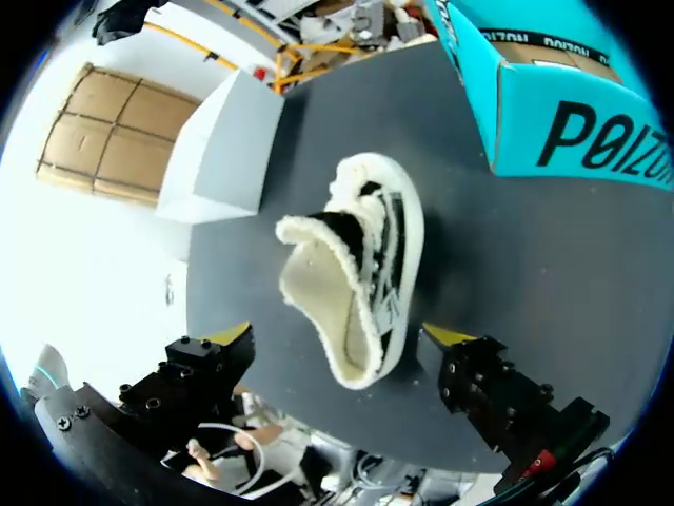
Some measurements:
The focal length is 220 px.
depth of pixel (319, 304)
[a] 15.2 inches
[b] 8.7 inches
b
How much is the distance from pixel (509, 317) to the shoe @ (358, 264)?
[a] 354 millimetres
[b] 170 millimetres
b
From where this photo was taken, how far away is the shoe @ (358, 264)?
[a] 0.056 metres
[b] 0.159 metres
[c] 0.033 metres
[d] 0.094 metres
b
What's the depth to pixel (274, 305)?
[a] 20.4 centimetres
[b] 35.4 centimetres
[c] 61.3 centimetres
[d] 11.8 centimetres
b
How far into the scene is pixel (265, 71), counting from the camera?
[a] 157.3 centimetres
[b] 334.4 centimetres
a
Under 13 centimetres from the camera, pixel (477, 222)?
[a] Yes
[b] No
b
